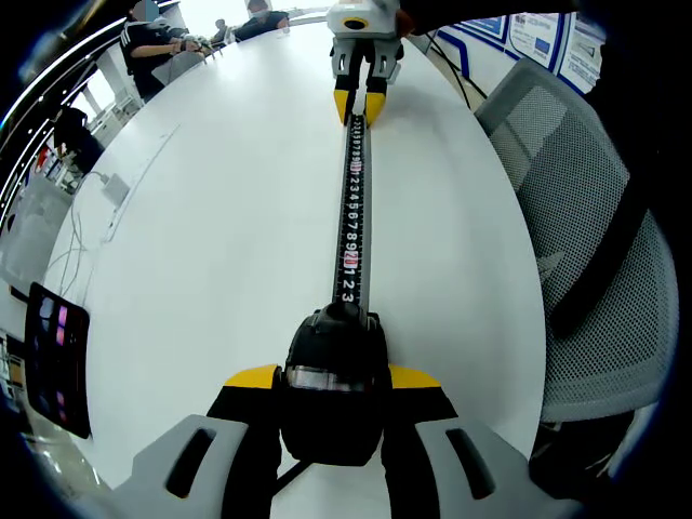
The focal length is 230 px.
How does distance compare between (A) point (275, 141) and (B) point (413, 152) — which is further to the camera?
(A) point (275, 141)

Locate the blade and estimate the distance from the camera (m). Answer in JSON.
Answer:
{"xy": [351, 207], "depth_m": 0.206}

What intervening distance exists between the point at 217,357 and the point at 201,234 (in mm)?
130

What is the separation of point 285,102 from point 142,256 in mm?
327

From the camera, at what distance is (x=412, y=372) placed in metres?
0.096

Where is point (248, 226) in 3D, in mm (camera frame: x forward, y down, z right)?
(211, -35, -89)

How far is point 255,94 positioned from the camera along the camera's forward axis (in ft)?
1.140

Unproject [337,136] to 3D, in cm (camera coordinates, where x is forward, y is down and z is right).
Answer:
(25.5, -15.7, -0.1)

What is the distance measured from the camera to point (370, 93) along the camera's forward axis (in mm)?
221

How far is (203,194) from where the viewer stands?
9.39 inches

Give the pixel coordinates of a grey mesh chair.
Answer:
[589,216]

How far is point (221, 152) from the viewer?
269 millimetres

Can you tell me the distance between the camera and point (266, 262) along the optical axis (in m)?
0.194

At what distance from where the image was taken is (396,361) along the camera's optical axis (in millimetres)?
158

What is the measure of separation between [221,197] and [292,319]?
0.546 ft

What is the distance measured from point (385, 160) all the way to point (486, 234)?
0.438 ft

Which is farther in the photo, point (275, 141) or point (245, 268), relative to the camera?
point (275, 141)

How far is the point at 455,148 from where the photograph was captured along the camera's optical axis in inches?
9.39

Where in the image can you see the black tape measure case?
[333,378]

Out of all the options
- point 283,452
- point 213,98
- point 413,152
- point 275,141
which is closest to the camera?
point 283,452
